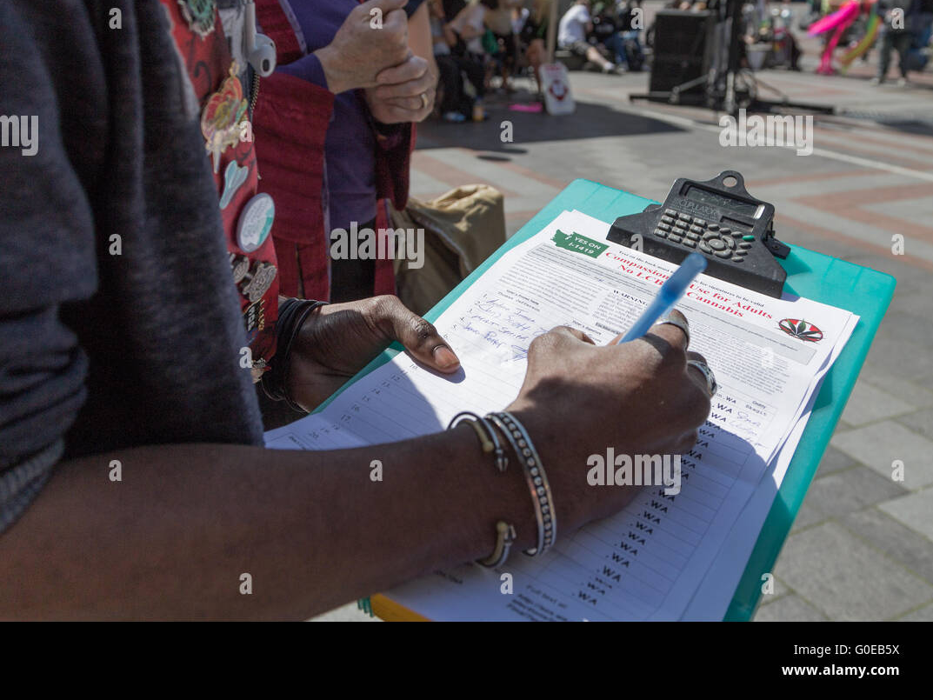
farther object (the beaded bracelet near (501, 466) | the black wristband) ... The black wristband.
the beaded bracelet near (501, 466) longest visible dimension ... 6.6 centimetres.
